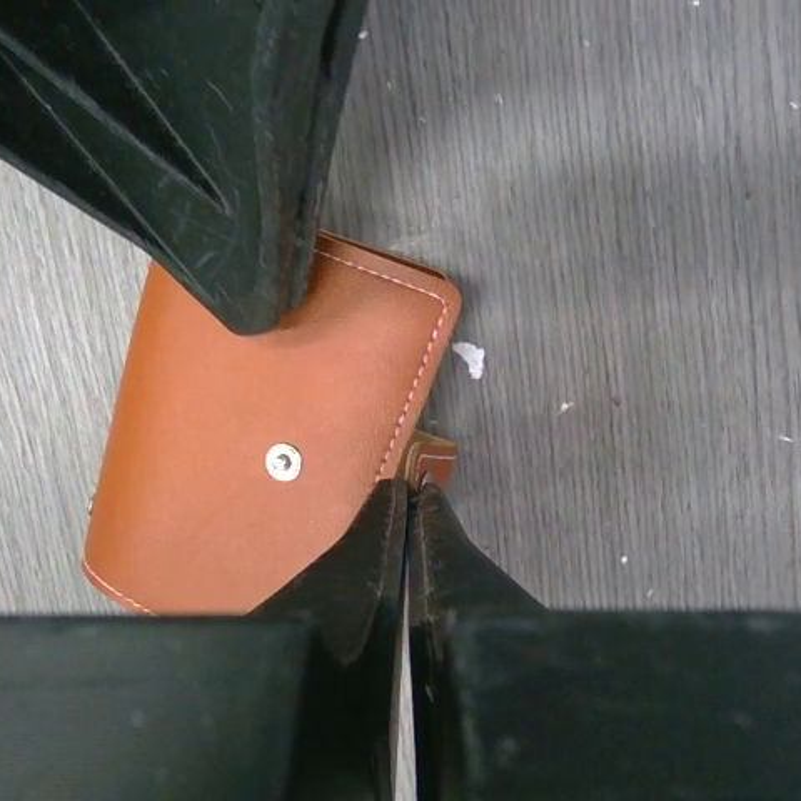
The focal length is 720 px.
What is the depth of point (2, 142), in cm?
11.7
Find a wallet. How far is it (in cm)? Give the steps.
Pixel: (267, 418)
Edge pixels: (119, 396), (449, 473)
Span in pixels = sqrt((449 - 119)^2 + (473 - 396)^2) = 339 px
Physical span ≈ 8.4 cm
Distance from the camera = focal length * physical span / span in pixels = 720 * 8.4 / 339 = 17.8 cm
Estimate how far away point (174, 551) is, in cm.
17.4
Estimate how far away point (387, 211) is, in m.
0.181
